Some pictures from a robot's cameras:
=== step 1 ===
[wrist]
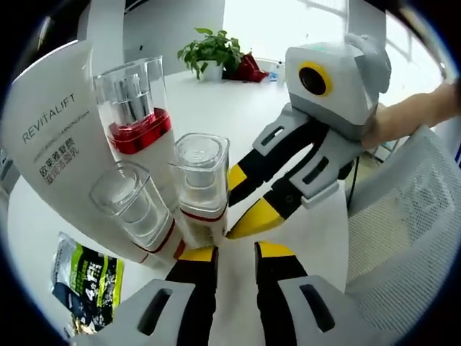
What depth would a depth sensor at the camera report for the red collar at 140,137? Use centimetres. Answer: 7.0 cm
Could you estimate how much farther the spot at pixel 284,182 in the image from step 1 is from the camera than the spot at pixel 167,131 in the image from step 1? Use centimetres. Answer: 2.3 cm
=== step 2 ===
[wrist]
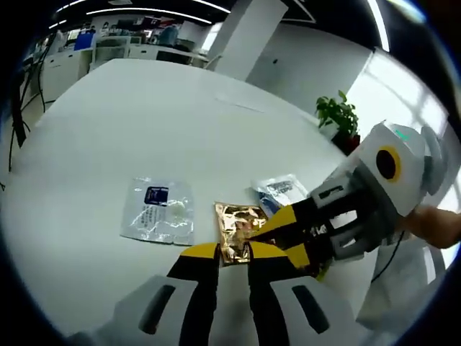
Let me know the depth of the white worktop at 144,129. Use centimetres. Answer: 18.6 cm
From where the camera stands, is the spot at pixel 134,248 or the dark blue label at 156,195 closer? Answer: The spot at pixel 134,248
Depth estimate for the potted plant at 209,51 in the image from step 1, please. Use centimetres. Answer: 59.9 cm
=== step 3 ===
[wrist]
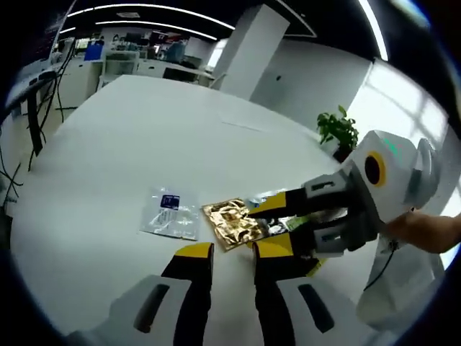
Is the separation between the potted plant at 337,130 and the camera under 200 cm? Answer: Yes
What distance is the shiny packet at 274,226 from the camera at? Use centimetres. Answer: 20.5 cm
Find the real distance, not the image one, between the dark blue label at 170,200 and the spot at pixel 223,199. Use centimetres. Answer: 7.4 cm
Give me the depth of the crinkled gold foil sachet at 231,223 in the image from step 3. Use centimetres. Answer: 18.5 cm
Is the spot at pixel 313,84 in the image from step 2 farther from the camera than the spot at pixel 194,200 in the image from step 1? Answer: Yes
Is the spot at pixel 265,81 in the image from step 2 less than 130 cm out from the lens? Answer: No
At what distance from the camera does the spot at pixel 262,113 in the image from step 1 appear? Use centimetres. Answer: 41.9 cm
